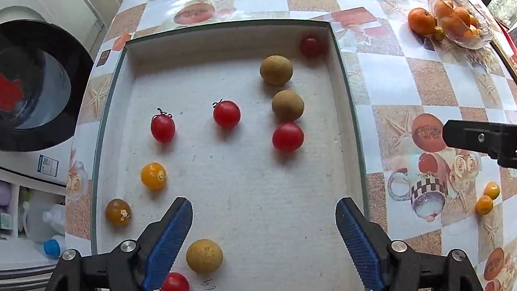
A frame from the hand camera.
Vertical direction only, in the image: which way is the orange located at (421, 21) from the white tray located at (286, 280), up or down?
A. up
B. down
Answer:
A. up
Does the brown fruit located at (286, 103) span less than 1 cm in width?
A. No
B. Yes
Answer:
A. No
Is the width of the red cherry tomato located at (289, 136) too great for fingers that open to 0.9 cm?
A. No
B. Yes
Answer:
B. Yes
